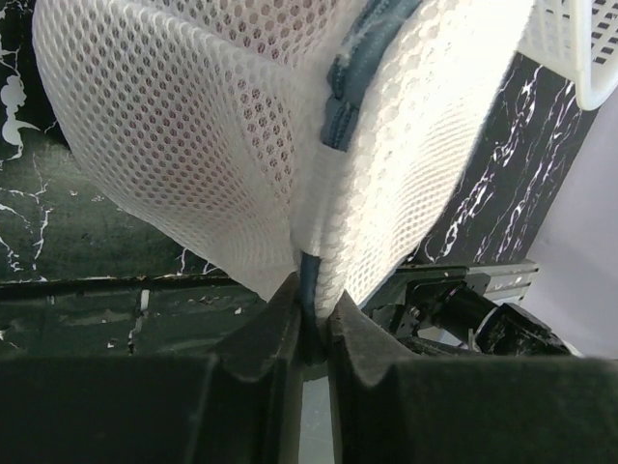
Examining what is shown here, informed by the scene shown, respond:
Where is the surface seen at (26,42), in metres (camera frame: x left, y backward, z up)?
(0.114, -0.170, 0.077)

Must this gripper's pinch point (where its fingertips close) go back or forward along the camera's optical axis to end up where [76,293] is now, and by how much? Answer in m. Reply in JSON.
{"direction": "forward", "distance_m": 0.082}

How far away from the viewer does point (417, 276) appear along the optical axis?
47.2cm

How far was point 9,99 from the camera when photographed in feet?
0.573

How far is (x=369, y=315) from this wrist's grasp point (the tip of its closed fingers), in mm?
305

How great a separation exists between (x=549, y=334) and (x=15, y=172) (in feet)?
1.574

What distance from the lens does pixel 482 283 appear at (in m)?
0.583

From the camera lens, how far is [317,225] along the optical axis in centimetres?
10.0

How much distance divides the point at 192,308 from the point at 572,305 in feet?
2.111

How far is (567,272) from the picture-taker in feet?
2.220

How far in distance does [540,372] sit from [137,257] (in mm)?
240

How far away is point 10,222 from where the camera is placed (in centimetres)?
19.5

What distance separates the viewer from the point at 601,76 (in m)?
0.299

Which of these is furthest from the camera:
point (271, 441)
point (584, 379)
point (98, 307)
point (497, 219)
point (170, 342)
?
point (497, 219)

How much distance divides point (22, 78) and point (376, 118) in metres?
0.164

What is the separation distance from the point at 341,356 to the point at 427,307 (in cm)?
44.4

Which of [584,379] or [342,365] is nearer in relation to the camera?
[584,379]

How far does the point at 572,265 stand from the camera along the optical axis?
67.0cm

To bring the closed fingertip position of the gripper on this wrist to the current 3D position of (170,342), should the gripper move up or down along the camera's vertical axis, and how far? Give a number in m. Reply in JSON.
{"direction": "down", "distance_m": 0.056}

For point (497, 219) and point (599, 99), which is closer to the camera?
point (599, 99)

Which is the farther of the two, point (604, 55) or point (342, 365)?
point (604, 55)

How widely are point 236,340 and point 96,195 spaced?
0.160 meters

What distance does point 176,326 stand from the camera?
0.929 ft

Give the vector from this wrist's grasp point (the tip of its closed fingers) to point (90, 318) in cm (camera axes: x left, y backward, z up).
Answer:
(12.8, -9.4, -3.1)

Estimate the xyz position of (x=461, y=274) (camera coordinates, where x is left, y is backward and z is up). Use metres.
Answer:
(-0.198, -0.537, -0.055)

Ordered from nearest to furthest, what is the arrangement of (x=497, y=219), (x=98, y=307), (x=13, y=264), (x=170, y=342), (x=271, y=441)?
(x=271, y=441)
(x=13, y=264)
(x=98, y=307)
(x=170, y=342)
(x=497, y=219)

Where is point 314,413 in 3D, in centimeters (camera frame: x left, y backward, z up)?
(-0.6, -45.0, -19.7)
